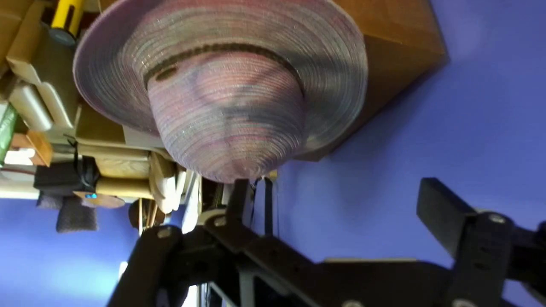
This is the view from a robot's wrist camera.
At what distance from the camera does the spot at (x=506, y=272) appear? The depth is 3.2 in.
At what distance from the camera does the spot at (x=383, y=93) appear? The depth is 20.2 in.
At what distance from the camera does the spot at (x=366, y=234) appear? The depth is 22.8 in.
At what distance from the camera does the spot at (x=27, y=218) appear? The depth is 160.8 in.
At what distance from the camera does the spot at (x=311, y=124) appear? The depth is 20.2 in.
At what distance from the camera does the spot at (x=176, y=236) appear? The depth is 4.2 in.
